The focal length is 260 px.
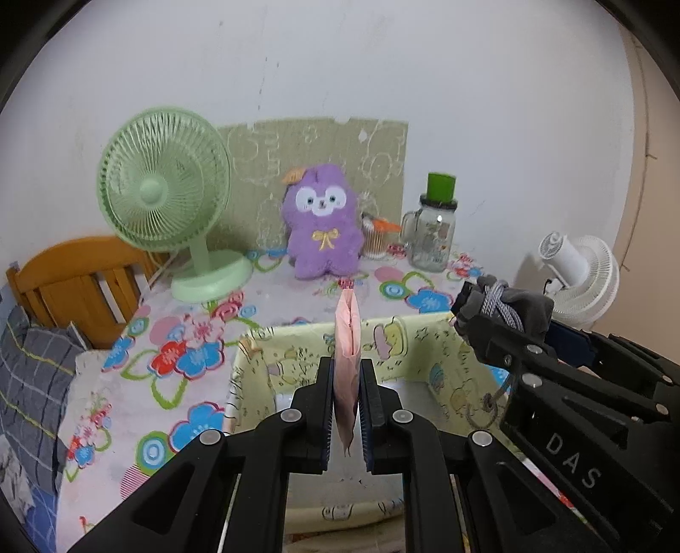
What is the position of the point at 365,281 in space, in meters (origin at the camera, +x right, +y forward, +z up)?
(0.040, 0.466, 0.028)

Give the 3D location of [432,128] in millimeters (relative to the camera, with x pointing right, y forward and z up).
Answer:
(197, 462, 369)

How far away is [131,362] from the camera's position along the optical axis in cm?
28.7

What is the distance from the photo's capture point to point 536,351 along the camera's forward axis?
0.259 ft

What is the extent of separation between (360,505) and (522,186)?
0.78 metres

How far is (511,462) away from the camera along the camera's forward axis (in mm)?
48

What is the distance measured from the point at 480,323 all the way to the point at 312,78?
0.53 metres

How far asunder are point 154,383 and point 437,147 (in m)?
0.68

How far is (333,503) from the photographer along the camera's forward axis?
0.17m

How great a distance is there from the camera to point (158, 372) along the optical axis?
0.28m

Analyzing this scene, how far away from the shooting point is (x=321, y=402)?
8.2 centimetres

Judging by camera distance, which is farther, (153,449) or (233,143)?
(233,143)

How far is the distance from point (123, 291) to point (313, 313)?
574 mm

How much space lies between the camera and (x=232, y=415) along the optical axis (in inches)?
5.88

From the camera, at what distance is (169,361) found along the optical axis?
301 millimetres

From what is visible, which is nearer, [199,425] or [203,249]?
[199,425]

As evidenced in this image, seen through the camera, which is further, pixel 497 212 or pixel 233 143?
pixel 497 212

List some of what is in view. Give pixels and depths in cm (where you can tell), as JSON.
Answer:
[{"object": "flat pink tissue pack", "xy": [347, 336]}, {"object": "wooden chair", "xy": [77, 285]}, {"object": "yellow fabric storage box", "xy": [421, 340], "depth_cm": 24.2}]
